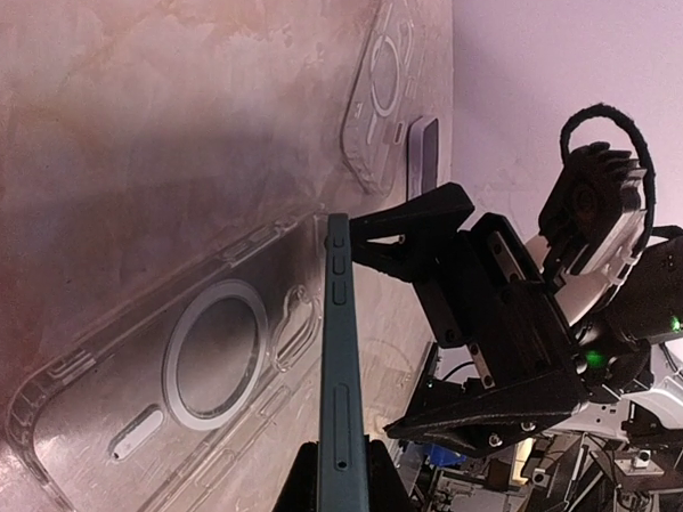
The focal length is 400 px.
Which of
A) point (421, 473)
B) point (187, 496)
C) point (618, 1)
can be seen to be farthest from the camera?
point (421, 473)

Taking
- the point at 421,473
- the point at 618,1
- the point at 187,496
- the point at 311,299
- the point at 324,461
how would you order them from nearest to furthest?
the point at 324,461 → the point at 187,496 → the point at 311,299 → the point at 618,1 → the point at 421,473

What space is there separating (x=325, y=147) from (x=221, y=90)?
0.08 metres

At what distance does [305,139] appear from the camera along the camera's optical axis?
0.17m

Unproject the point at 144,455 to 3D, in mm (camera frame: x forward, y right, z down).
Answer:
(104, -61, 62)

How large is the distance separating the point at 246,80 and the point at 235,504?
17.8 centimetres

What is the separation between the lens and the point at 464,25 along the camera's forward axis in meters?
0.52

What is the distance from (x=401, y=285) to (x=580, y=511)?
5141 millimetres

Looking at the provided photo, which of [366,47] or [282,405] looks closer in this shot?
[282,405]

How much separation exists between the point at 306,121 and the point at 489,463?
411.8cm

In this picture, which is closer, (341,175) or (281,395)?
(281,395)

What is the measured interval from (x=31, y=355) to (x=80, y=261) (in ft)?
0.08

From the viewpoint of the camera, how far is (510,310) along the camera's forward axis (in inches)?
7.44

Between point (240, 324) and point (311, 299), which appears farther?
point (311, 299)

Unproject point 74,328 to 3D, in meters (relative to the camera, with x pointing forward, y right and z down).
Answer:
(0.080, -0.063, 0.017)

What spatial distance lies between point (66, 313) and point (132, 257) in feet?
0.08

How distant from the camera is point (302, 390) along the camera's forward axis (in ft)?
0.68

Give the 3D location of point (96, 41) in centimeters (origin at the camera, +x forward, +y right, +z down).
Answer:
(7.1, -5.6, -4.9)

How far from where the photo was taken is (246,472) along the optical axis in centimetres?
16.3

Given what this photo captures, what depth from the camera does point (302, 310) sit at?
19.2 centimetres

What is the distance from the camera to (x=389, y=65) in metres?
0.25

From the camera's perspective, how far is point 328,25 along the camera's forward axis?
0.17 meters

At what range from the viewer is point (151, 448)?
107mm
